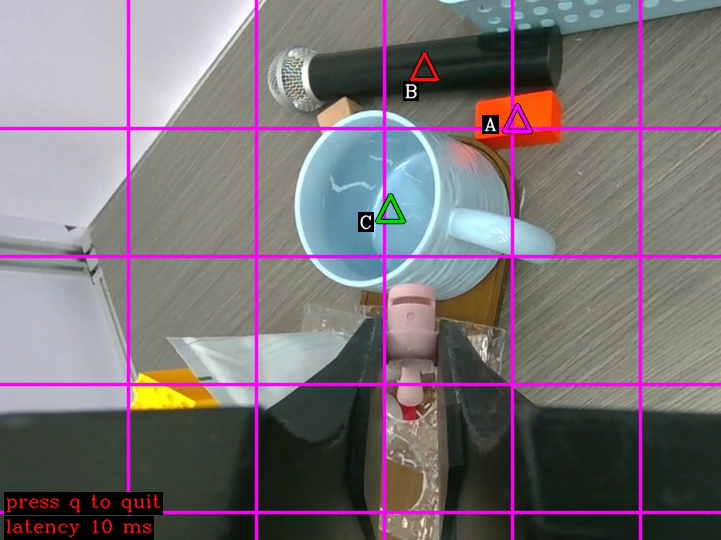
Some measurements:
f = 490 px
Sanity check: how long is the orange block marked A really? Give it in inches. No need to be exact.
2 inches

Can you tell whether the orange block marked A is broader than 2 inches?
No

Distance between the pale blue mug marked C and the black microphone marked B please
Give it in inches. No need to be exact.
4 inches

